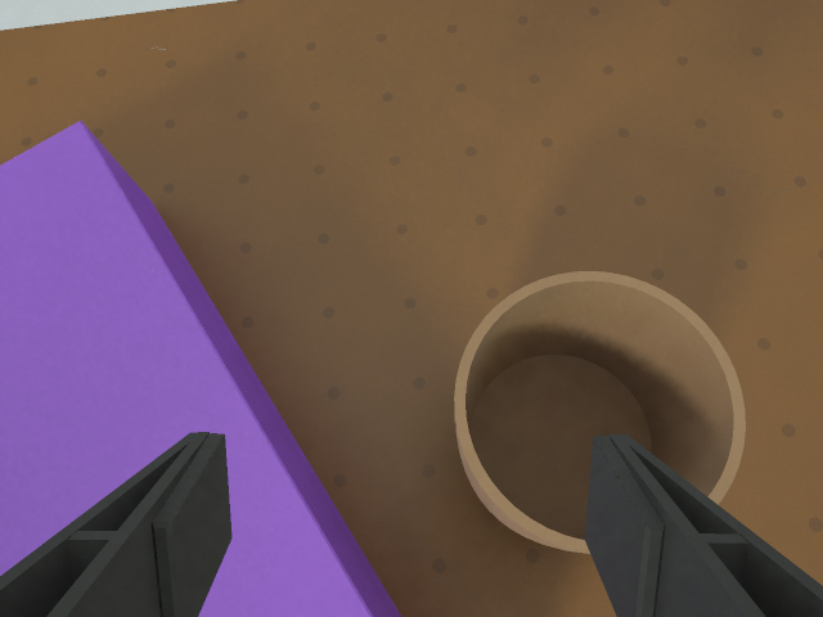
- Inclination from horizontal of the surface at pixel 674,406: 87 degrees
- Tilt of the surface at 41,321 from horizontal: 0 degrees
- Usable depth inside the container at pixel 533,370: 57 mm
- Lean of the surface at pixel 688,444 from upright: 2 degrees
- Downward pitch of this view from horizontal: 70 degrees
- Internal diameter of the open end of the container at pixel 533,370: 58 mm
